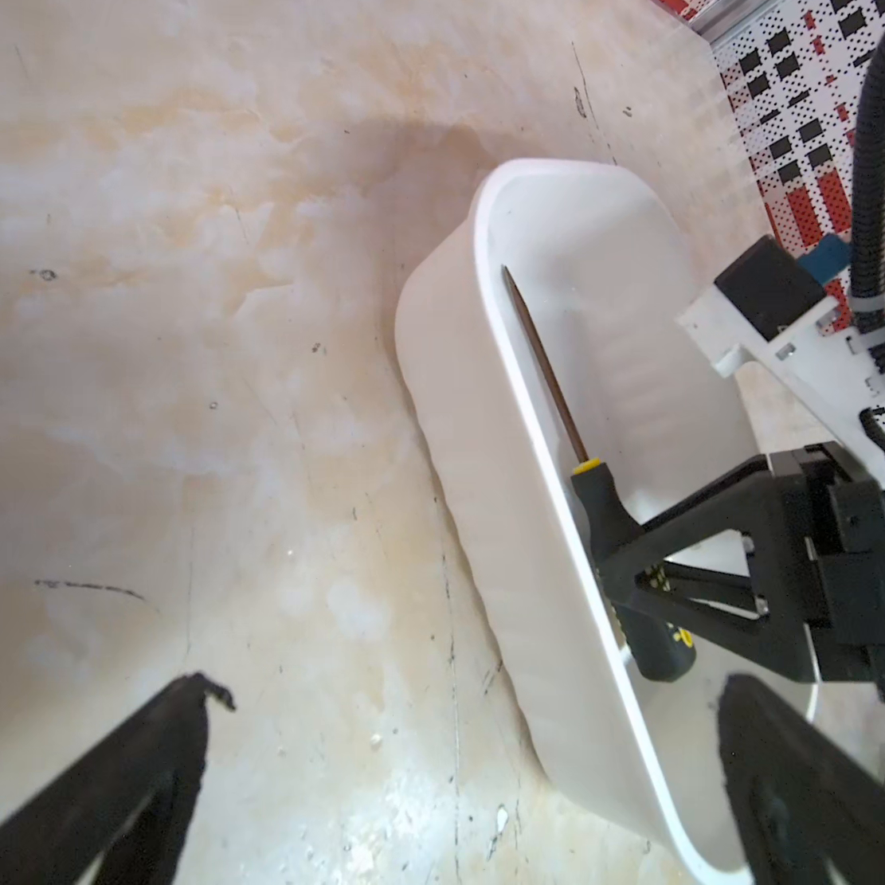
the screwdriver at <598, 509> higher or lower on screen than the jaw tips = higher
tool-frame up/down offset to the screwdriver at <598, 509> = down 5.8 cm
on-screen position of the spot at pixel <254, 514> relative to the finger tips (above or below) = above
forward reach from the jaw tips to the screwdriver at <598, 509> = 12.8 cm
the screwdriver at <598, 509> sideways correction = right 6.4 cm
